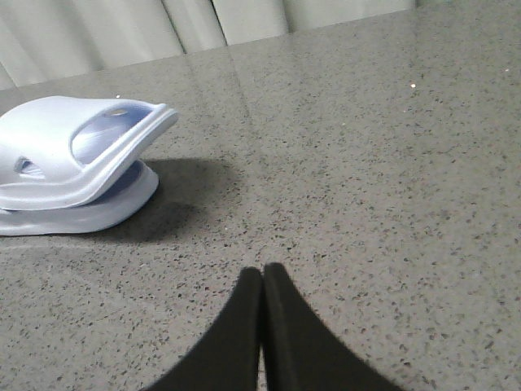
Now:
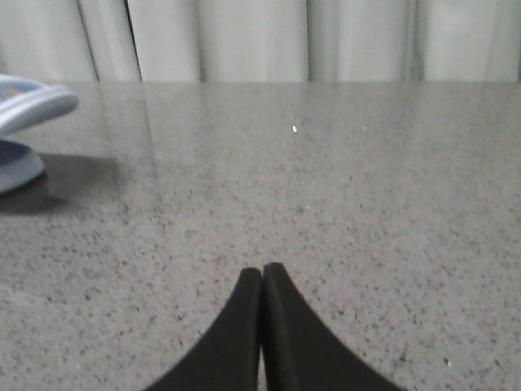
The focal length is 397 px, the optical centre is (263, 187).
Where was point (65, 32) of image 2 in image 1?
[144, 8]
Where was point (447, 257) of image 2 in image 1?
out of view
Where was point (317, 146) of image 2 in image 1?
[448, 109]
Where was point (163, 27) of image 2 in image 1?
out of view
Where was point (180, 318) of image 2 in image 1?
hidden
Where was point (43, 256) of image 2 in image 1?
[180, 295]
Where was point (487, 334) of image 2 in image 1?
out of view
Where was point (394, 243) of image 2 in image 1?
out of view
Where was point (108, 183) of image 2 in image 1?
[222, 193]
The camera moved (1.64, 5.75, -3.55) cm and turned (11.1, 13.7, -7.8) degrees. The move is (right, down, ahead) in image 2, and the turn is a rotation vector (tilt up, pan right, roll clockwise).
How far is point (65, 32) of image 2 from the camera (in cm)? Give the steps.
Match in image 1: (144, 8)
Lens distortion: small
Without the rotation = (144, 8) rotated by (-11.1, -13.7, 7.8) degrees = (66, 61)
Parallax in y = 61 − 32 = 29 px
Pixels from centre = 61 − 187 = -126 px
Depth = (focal length × move down − pixels from centre × move ahead) ÷ parallax = (397 × 5.75 − (-126) × (-3.55)) ÷ 29 = (2282.75 − 447.3) ÷ 29 = 1835.45 ÷ 29 = 63.3 cm
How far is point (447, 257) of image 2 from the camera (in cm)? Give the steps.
Match in image 1: out of view, so can't triangulate
Estimated depth ≈ 23.1 cm
